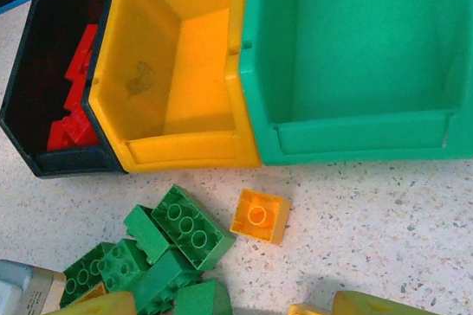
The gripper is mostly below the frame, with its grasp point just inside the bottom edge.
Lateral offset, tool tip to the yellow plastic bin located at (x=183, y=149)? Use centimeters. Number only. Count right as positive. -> -3.5
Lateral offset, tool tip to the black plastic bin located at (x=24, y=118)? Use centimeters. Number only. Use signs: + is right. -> -19.6
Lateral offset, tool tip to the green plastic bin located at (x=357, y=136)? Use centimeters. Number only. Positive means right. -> 7.2
